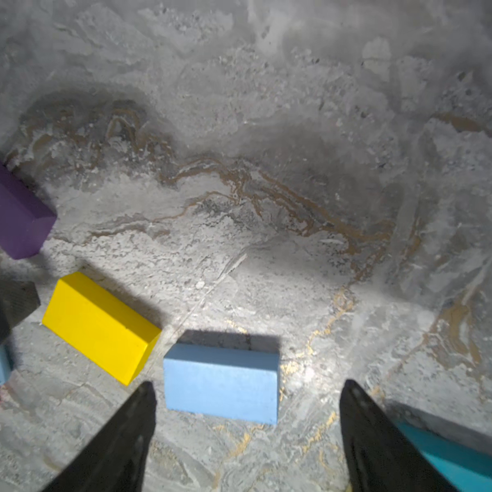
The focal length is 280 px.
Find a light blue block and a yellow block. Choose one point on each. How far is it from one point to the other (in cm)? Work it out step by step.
Light blue block: at (217, 381), depth ≈ 13.8 cm
Yellow block: at (86, 315), depth ≈ 14.6 cm
Difference in the image plane ≈ 7.6 cm
Depth difference = 14.6 - 13.8 = 0.8 cm
Total distance = sqrt(difference in the image plane^2 + depth difference^2) = sqrt(7.6^2 + 0.8^2) = 7.6 cm
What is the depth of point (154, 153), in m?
0.143
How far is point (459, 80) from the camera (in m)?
0.117
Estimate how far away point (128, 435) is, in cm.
7.4
